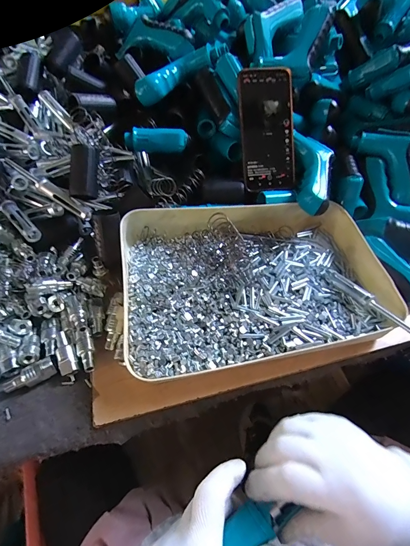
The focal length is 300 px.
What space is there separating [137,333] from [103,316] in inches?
3.07

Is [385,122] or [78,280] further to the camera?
[385,122]

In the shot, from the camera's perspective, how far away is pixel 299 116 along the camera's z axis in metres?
0.49

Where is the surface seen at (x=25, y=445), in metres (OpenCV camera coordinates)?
(-0.180, 0.173, 0.299)

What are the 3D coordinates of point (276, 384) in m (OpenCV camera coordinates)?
(0.084, 0.130, 0.349)

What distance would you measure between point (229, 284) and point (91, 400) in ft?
0.67

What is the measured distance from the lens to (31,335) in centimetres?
36.2

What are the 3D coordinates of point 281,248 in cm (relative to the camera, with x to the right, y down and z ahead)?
(11.0, -3.5, 43.2)

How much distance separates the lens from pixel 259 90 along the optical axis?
416mm

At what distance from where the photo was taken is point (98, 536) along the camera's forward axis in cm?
35.4

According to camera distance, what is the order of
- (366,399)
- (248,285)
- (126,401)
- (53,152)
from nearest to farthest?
1. (126,401)
2. (248,285)
3. (53,152)
4. (366,399)

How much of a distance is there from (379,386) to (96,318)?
30.01 inches

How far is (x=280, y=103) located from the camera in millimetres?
422

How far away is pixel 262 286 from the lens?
14.01 inches

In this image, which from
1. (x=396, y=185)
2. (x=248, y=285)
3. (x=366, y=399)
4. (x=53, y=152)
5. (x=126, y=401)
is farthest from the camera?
(x=366, y=399)

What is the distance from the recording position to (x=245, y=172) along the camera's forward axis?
433mm

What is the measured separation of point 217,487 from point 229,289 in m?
0.20

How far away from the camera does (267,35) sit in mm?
446

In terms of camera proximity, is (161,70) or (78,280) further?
(161,70)

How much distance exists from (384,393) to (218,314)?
2.249 feet

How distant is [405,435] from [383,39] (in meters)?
0.88

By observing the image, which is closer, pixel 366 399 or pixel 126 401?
pixel 126 401

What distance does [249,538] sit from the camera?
9.01 inches
